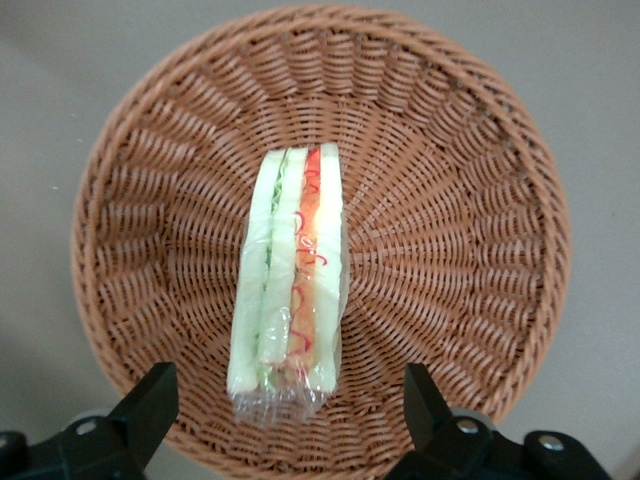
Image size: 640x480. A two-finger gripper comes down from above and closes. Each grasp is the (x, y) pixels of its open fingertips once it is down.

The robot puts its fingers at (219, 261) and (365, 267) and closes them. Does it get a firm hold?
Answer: Yes

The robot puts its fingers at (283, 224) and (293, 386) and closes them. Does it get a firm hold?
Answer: No

